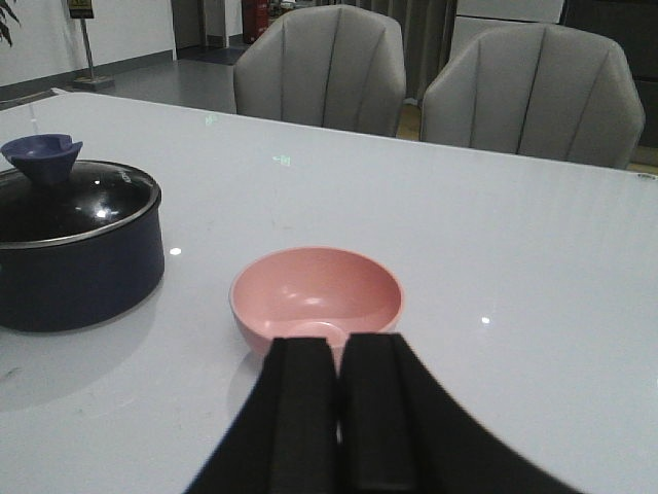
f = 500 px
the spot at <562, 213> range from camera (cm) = 67.4
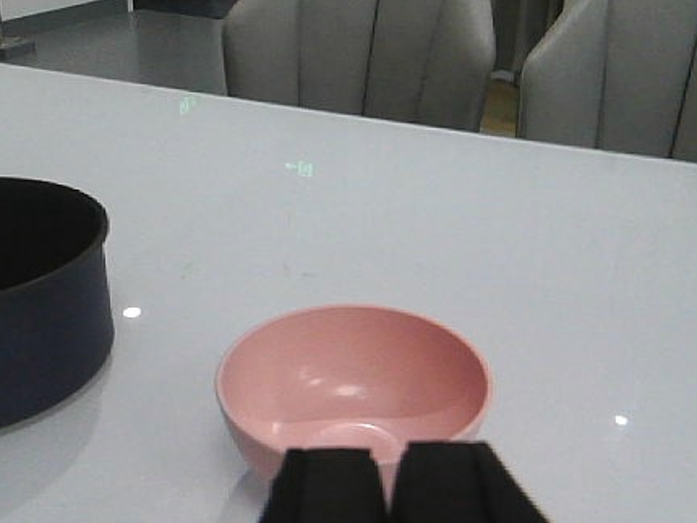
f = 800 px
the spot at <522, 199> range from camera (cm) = 75.4
